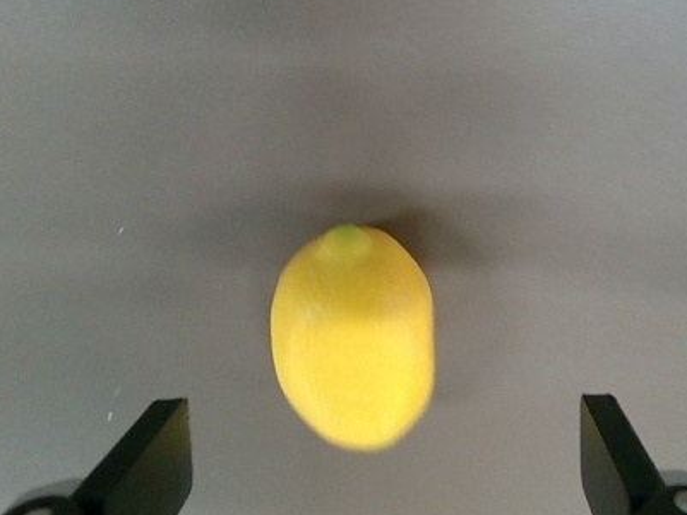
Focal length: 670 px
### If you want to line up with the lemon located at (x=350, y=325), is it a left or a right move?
Left.

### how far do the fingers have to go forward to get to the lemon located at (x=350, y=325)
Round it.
The lemon located at (x=350, y=325): 6 cm.

